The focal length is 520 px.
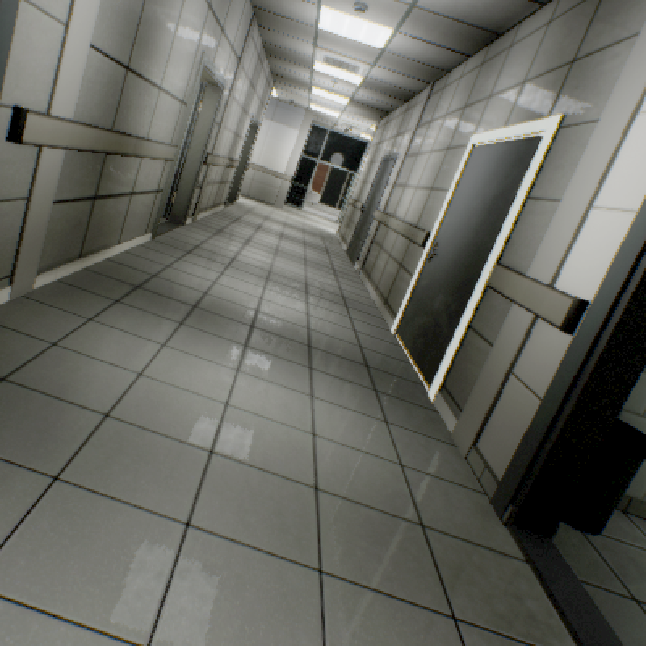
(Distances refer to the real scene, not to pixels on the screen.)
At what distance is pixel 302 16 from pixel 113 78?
4444 millimetres

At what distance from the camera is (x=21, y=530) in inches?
59.9

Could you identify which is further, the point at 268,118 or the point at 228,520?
the point at 268,118

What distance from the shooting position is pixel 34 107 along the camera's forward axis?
99.0 inches

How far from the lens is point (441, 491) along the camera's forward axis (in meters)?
2.84

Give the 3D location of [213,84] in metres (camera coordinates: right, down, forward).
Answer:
(-1.54, -3.34, 6.89)

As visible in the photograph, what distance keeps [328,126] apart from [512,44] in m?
14.9

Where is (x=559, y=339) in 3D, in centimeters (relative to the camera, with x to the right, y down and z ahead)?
(118, 7, 285)

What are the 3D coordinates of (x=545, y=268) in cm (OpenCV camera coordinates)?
(124, -32, 315)

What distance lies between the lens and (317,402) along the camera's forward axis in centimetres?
329

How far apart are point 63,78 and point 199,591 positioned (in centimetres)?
267

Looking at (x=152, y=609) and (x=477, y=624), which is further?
(x=477, y=624)

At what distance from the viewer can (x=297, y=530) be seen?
2.07m

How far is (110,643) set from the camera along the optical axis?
4.38 feet

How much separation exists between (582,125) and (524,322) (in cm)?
129

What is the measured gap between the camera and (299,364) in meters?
3.82

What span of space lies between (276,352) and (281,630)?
238cm

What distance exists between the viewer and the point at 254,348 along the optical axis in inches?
149

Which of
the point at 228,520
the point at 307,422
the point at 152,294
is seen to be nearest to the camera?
the point at 228,520

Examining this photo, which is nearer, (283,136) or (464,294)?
(464,294)

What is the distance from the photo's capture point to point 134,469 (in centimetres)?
200

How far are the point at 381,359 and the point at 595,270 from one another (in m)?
2.22

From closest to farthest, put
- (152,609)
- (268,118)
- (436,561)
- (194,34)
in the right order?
(152,609)
(436,561)
(194,34)
(268,118)
